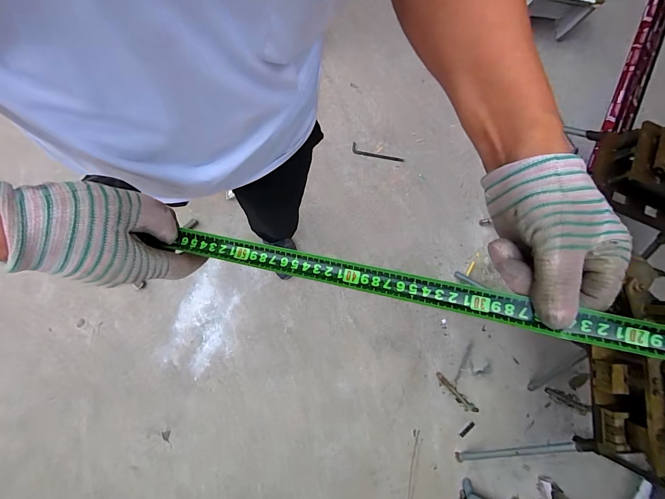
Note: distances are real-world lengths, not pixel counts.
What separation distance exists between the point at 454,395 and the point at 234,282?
3.172 ft

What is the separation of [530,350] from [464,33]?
56.85 inches

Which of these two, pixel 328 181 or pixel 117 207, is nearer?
pixel 117 207

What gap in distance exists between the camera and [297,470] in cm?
122.3

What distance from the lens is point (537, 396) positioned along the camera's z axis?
137.0 centimetres

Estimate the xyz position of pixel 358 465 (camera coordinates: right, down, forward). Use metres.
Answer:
(0.098, 0.809, 1.254)

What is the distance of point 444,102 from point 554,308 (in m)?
1.449

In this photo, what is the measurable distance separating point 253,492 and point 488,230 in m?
1.363

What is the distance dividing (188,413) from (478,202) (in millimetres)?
1378

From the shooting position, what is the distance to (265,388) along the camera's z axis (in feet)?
4.037

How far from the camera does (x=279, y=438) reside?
4.022 ft

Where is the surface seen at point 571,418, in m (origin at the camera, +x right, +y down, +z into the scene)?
(0.993, 0.703, 1.398)

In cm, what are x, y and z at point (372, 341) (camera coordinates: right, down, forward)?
(15.4, 35.9, 130.4)

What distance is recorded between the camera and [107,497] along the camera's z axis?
1138 millimetres

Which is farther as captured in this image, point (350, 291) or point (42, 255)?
point (350, 291)

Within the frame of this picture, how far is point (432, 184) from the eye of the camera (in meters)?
1.407

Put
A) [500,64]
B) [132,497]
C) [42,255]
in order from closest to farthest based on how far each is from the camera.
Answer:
[42,255], [500,64], [132,497]

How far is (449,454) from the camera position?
131.3 centimetres

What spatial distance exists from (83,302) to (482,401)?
1.529 metres

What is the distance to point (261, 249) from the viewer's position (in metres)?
0.294

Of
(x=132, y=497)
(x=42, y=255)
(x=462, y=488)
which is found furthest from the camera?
(x=462, y=488)

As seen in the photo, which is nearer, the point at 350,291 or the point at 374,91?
the point at 350,291

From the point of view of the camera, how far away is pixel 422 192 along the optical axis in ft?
4.588
